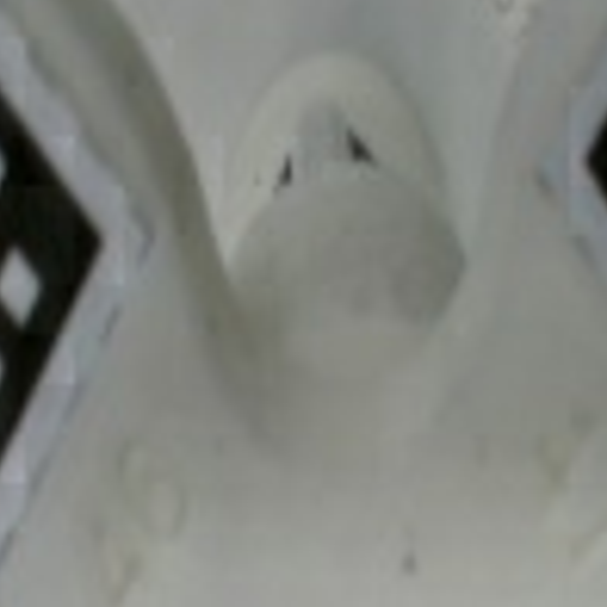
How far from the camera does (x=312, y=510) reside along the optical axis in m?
0.08

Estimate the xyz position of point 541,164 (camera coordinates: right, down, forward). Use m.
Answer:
(0.017, -0.006, 0.071)

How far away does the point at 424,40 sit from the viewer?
18.7 centimetres

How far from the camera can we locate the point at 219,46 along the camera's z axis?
18.6 centimetres

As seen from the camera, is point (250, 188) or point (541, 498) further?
point (250, 188)

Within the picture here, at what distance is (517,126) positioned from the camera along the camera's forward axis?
7.2 cm

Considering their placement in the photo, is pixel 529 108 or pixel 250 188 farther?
pixel 250 188

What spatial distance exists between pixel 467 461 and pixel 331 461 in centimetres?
1.1

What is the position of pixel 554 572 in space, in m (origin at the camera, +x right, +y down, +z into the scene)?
(0.020, 0.012, 0.077)

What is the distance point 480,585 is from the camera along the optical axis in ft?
0.25

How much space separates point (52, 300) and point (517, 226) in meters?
0.04

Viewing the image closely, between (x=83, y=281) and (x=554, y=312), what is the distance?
3.6 cm

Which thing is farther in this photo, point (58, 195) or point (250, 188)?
point (250, 188)

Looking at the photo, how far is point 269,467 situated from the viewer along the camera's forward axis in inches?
3.08

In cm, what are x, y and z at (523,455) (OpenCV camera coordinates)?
(1.7, 0.7, 7.5)

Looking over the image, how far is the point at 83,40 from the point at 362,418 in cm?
2.7

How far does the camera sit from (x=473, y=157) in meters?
0.19

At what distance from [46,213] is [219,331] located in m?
0.01

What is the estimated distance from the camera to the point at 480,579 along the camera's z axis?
0.254 ft

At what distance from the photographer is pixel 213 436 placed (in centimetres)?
7.8

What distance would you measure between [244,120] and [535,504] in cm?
12.0
